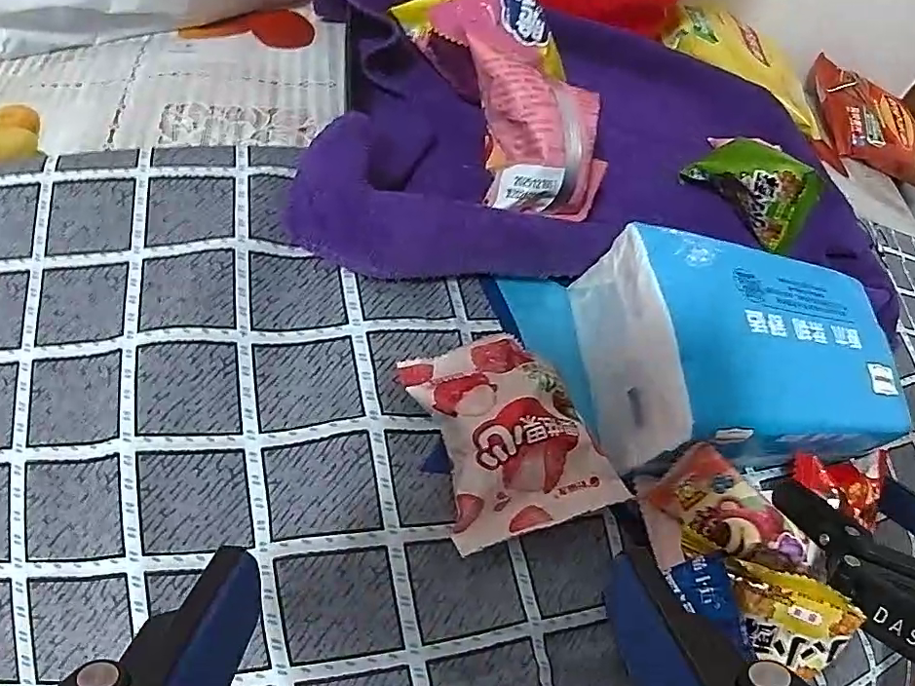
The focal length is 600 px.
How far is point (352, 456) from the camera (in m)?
0.200
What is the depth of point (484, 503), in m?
0.191
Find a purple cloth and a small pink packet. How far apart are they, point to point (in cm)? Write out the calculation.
Purple cloth: at (370, 223), depth ≈ 20.8 cm
Small pink packet: at (527, 461), depth ≈ 19.5 cm
Offset across the image ≈ 9.9 cm
Depth offset = 20.8 - 19.5 = 1.3 cm
Straight-line distance = √(offset across the image² + depth offset²) = √(9.9² + 1.3²) = 10.0 cm
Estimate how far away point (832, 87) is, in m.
0.448
